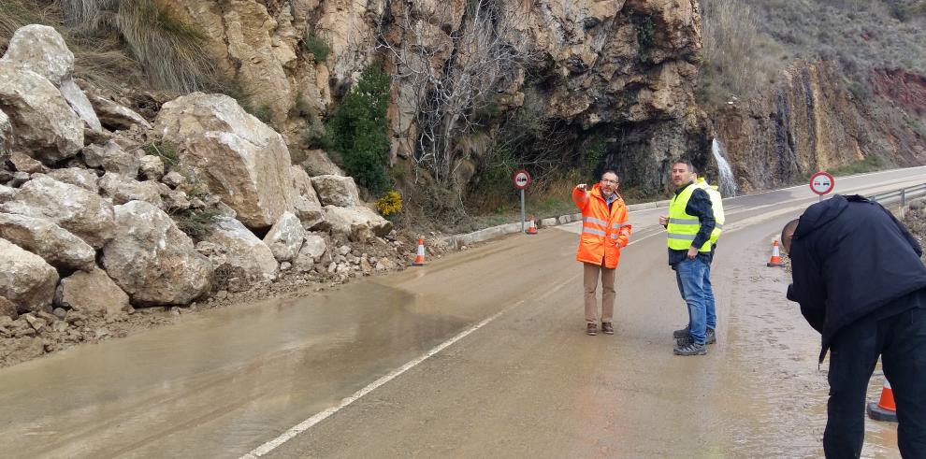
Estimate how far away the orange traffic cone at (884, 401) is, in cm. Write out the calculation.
Opposite edges: (884, 379), (889, 422)
Actual span ≈ 32.7 cm
Span in the image = sqrt((889 - 884)^2 + (422 - 379)^2) = 43 px
Focal length ≈ 670 px
Distance from the camera = focal length * actual span / span in the image = 670 * 32.7 / 43 = 509.5 cm
